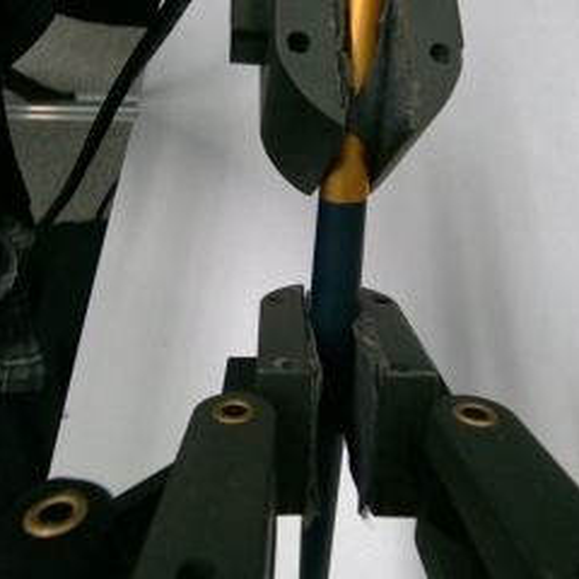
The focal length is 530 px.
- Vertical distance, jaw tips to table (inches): 5.7
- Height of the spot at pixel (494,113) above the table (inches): 0.0
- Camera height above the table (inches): 9.7
